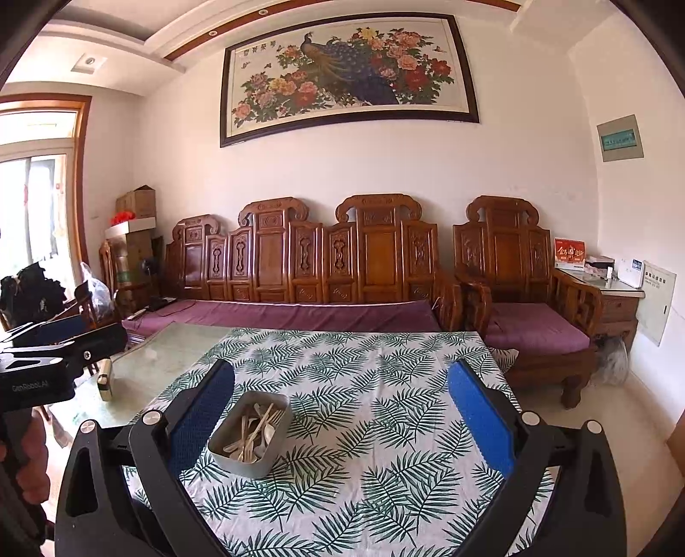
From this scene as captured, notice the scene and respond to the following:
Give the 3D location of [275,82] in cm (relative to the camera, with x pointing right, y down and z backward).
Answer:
(-46.0, -146.4, -139.8)

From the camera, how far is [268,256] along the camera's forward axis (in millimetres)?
1689

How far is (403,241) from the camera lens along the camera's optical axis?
1504mm

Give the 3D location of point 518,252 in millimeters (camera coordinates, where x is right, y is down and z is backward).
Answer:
(1091, -225, -1345)

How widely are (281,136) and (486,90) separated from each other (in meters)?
1.446

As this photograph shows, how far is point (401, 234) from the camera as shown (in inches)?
59.15

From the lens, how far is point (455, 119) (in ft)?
4.193

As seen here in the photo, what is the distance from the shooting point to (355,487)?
1.188ft

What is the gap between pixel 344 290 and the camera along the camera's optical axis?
1594mm

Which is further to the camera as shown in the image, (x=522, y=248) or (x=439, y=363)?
(x=522, y=248)

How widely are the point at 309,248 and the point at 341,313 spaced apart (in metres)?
0.481

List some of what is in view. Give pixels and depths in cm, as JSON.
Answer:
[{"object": "tin", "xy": [240, 465], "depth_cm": 36.5}, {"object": "utensils", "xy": [257, 433], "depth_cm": 47.6}]

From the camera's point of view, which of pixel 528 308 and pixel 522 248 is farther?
pixel 522 248

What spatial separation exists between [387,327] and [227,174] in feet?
5.020

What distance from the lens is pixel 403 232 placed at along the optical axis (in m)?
1.500

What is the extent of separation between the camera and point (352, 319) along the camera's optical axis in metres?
1.334

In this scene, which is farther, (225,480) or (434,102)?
(434,102)

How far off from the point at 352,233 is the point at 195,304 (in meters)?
1.212
